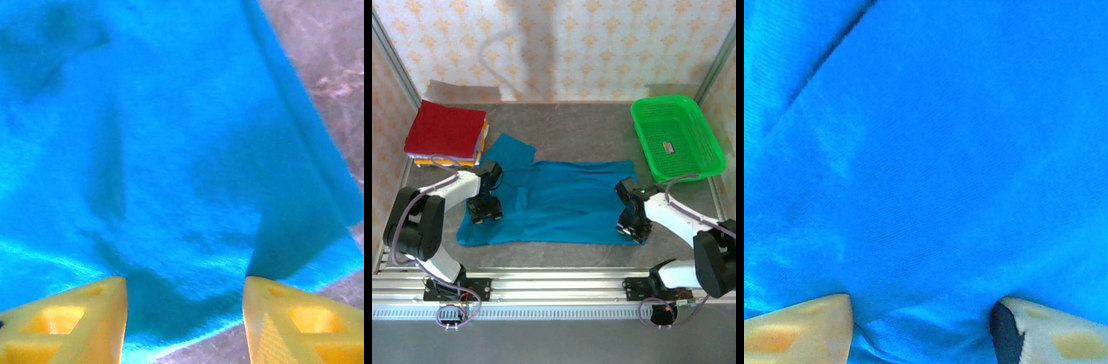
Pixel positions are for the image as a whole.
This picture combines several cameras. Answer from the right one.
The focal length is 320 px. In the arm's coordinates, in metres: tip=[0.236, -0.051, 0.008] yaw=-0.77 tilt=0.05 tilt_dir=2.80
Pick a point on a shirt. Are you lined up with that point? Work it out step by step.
Shirt: pixel (969, 146)
Going straight down, the gripper lands at: (920, 313)
Gap right in the image ≈ 0.012 m
Gap up in the image ≈ 0.051 m
Image right, in the arm's axes = (cos(yaw), sin(yaw)) = (cos(-0.77), sin(-0.77)) = (0.718, -0.696)
Image up, in the arm's axes = (-sin(yaw), cos(yaw)) = (0.696, 0.718)
Move = gap right * image right + gap up * image up = 0.012 * (0.718, -0.696) + 0.051 * (0.696, 0.718) = (0.044, 0.028) m
Goal = tip + move = (0.236, -0.051) + (0.044, 0.028) = (0.280, -0.023) m
Length of the move = sqrt(0.044^2 + 0.028^2) = 0.052 m
Lined up (within 0.02 m)? 0.052 >= 0.02, so no
